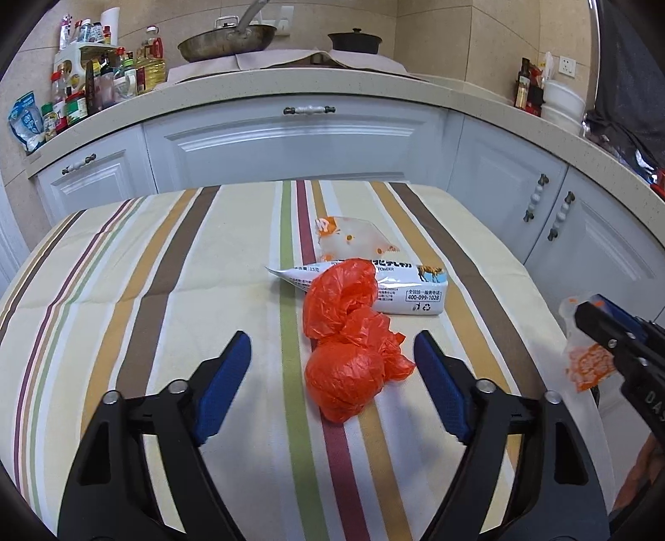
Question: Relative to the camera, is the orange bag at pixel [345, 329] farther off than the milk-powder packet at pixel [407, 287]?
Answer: No

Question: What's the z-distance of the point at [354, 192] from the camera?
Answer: It's 34.0 centimetres away.

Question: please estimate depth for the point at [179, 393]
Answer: 6.5 centimetres or so.

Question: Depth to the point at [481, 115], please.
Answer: About 48.0 centimetres.

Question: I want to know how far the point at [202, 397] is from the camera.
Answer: Looks like 6.7 centimetres.

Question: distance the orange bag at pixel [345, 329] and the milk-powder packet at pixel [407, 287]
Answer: That's roughly 6.8 centimetres.

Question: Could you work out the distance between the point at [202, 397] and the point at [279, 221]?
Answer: My estimate is 22.9 centimetres.

